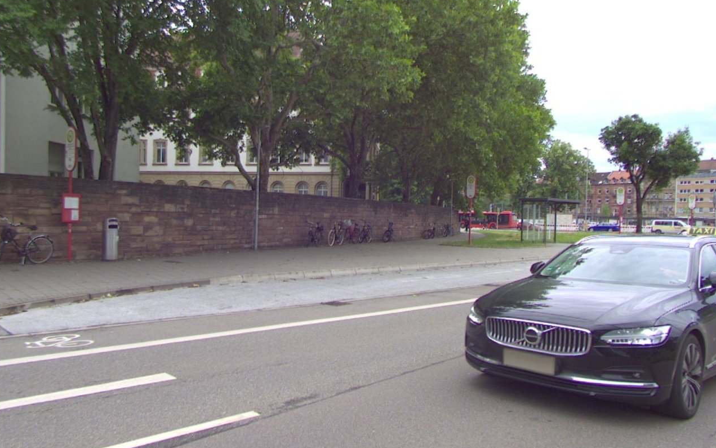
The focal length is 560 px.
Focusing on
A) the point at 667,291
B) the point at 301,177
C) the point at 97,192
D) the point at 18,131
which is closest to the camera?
the point at 667,291

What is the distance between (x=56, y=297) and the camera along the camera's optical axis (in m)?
9.57

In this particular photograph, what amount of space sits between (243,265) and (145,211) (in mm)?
3998

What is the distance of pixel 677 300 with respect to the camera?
4.95 m

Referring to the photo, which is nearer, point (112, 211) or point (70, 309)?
point (70, 309)

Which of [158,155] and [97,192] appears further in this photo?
[158,155]

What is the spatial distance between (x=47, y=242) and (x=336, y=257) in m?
8.96

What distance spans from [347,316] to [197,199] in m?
10.7

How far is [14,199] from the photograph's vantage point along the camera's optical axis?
44.3 feet

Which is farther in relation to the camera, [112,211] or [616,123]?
[616,123]

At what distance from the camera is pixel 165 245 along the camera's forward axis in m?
17.6

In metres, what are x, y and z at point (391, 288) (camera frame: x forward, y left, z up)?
(13.93, -0.79, -1.52)

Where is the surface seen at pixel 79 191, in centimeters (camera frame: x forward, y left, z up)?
(1492, 781, 87)

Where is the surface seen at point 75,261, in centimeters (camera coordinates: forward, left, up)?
(1448, 768, -98)

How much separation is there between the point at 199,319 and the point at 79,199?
8.01 meters

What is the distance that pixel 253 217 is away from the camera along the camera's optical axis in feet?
69.3

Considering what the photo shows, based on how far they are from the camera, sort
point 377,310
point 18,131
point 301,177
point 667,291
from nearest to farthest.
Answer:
point 667,291, point 377,310, point 18,131, point 301,177

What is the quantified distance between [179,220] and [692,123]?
2029 inches

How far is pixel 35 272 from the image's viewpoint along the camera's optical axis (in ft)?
39.9

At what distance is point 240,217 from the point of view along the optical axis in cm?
2047

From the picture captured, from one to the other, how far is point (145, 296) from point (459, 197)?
1845 inches

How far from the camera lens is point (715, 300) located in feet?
17.6

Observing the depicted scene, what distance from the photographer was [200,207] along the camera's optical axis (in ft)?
61.7
